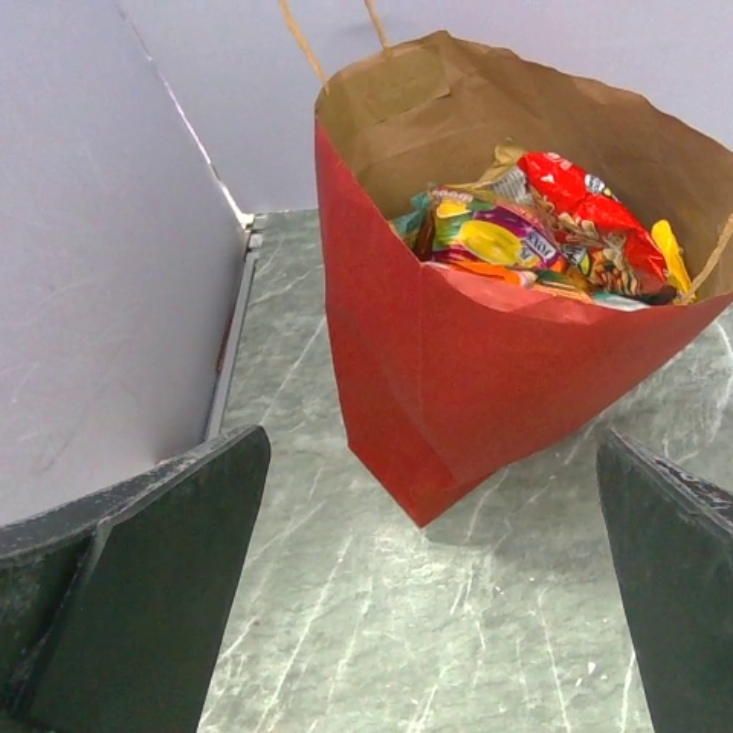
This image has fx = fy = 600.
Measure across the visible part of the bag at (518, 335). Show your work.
Physical size ≈ 27.5 cm
Edge pixels: (481, 482), (584, 78)
Size in the image = √((584 − 481)² + (482 − 78)²) = 417 px
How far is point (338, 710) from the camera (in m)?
0.420
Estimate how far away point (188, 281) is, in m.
0.582
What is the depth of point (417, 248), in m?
0.476
